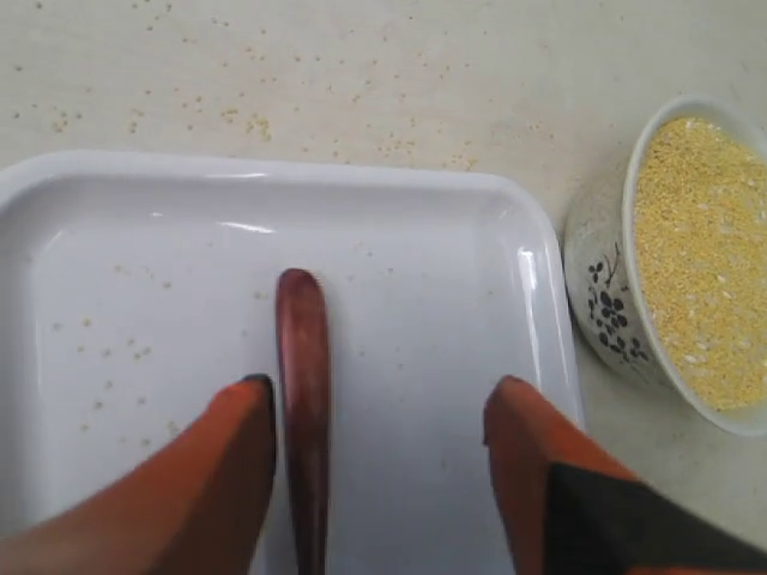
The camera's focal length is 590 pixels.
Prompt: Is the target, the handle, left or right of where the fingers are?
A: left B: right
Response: A

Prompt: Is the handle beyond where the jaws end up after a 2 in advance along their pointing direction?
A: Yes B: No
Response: B

